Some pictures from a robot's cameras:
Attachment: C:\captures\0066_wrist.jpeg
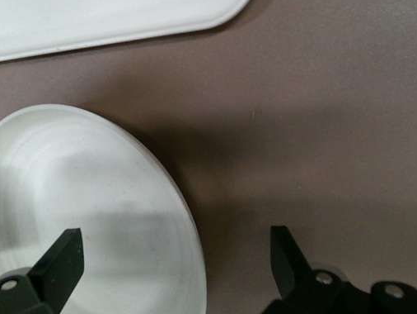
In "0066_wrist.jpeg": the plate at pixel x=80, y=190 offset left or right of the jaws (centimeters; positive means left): 7.2
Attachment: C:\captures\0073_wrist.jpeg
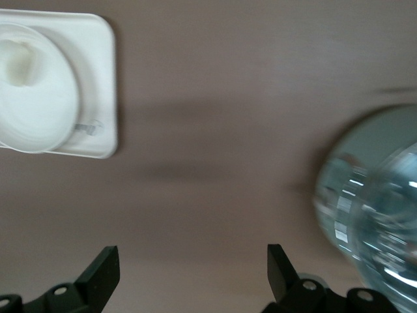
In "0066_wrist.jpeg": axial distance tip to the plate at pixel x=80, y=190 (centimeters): 6.1
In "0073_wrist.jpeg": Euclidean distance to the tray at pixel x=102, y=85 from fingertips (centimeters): 33.5
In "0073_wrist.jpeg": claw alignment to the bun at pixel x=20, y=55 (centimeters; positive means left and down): 29.4, -19.5
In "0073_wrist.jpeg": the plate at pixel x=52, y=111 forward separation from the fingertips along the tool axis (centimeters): 27.5
